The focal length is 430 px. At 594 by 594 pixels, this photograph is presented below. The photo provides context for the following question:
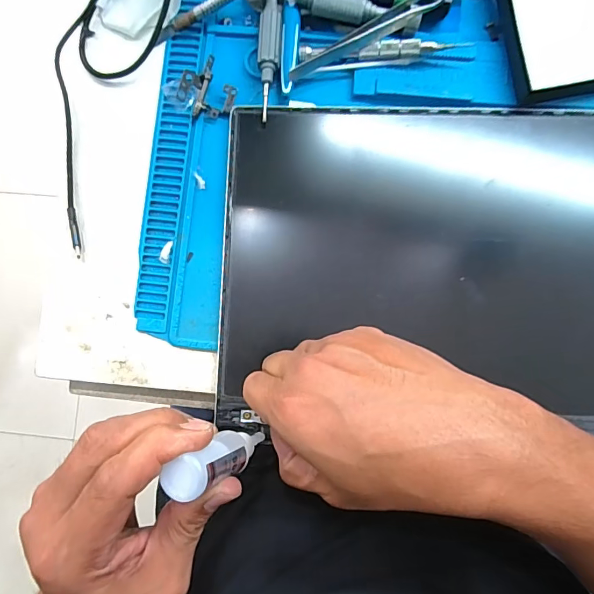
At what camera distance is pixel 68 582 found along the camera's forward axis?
165 millimetres

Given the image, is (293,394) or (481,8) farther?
(481,8)

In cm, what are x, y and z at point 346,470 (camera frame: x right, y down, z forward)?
(2.3, 8.2, 19.4)

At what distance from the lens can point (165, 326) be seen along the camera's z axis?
0.29 meters

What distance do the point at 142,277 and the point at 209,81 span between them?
0.474 feet

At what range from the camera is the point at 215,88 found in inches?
12.54

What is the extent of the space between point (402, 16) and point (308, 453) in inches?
11.38

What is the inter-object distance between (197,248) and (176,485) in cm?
16.7

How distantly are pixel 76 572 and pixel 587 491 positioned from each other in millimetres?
223

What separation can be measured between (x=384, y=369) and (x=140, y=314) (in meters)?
0.17

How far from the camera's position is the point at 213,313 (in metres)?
0.29

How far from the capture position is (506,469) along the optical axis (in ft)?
0.59

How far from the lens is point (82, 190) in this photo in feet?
1.00

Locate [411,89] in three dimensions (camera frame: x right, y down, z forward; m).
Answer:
(0.075, -0.138, 0.316)

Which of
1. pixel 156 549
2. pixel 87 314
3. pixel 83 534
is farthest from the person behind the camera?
pixel 87 314

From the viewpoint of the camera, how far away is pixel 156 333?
0.29 meters

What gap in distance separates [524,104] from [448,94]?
0.162 ft

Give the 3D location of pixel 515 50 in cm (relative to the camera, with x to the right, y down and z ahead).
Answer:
(13.9, -15.7, 31.2)

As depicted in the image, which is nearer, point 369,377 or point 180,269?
point 369,377

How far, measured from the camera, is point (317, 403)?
0.656ft

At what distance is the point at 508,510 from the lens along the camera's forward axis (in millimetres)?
182

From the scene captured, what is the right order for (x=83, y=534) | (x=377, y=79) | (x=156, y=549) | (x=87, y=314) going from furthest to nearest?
(x=377, y=79)
(x=87, y=314)
(x=156, y=549)
(x=83, y=534)

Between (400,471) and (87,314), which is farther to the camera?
(87,314)
